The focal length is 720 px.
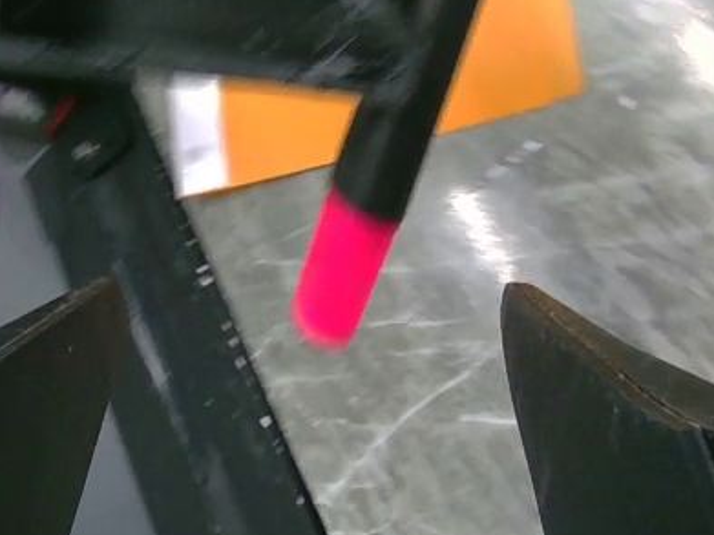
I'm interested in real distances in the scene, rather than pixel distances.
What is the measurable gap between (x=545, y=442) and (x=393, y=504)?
287mm

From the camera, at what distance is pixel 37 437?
10.9 centimetres

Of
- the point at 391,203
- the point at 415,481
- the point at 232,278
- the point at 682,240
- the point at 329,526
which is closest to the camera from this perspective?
the point at 391,203

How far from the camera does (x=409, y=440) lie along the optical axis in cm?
38.7

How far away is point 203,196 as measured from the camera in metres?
0.46

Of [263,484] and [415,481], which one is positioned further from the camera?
[263,484]

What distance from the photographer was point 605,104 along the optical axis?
338mm

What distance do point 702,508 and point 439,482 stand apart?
0.32 metres

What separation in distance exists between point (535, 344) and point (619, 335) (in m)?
0.23

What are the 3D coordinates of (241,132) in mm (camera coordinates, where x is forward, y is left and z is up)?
(441, 72, 84)

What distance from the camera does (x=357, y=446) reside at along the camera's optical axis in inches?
15.87

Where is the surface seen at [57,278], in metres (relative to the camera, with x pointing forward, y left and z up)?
(0.532, 0.225, -0.008)

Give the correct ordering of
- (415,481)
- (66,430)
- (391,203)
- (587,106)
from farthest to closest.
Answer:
(415,481) → (587,106) → (391,203) → (66,430)

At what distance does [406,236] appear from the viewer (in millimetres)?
390

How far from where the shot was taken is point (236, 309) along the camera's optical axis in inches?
17.59

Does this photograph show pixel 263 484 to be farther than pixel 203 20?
Yes

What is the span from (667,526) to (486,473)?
0.983 ft

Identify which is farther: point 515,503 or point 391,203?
point 515,503

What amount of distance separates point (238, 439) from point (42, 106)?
0.975ft

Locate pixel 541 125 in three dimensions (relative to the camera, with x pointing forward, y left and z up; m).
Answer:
(0.353, -0.091, 0.071)

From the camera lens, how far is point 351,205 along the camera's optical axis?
0.14m

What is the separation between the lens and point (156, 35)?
0.13 meters

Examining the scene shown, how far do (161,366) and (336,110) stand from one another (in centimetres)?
20.3
